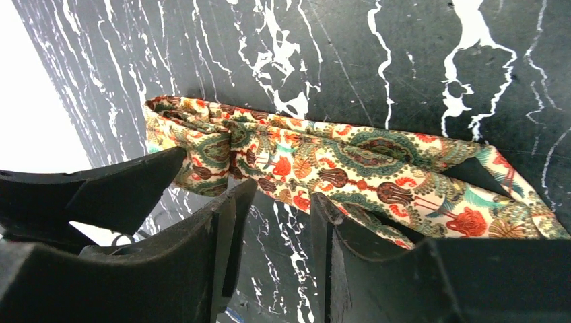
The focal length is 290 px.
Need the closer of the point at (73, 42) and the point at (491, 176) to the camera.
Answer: The point at (491, 176).
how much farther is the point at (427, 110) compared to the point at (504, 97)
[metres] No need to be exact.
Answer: 0.02 m.
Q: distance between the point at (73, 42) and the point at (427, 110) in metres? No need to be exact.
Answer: 0.47 m.
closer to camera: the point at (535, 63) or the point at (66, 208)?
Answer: The point at (535, 63).
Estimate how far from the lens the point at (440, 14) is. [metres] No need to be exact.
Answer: 0.12 m.
